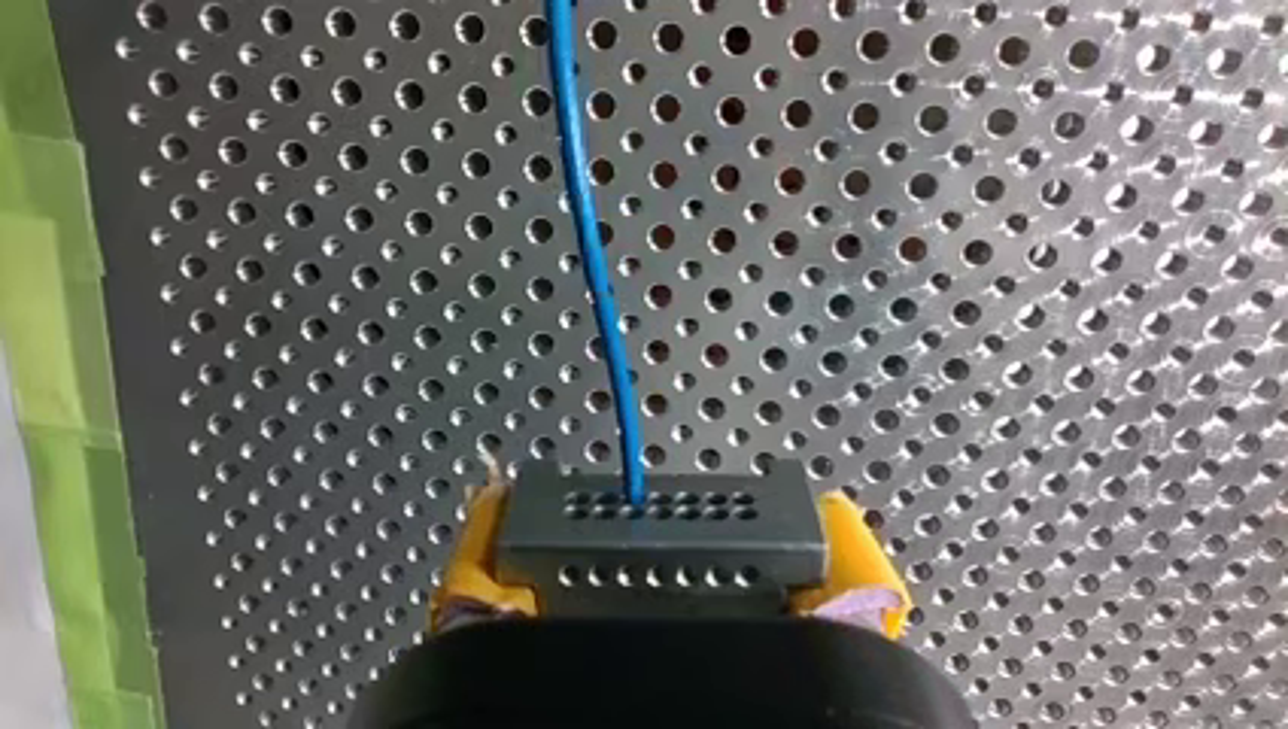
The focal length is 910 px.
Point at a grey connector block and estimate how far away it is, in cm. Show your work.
Pixel: (703, 554)
Opposite edges: (499, 539), (824, 539)
Apparent size = 824 - 499 = 325 px
Real size: about 4.1 cm
Depth = focal length * real size / apparent size = 910 * 4.1 / 325 = 11.5 cm
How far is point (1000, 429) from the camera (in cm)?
31.8
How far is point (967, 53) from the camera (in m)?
0.269
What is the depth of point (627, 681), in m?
0.076
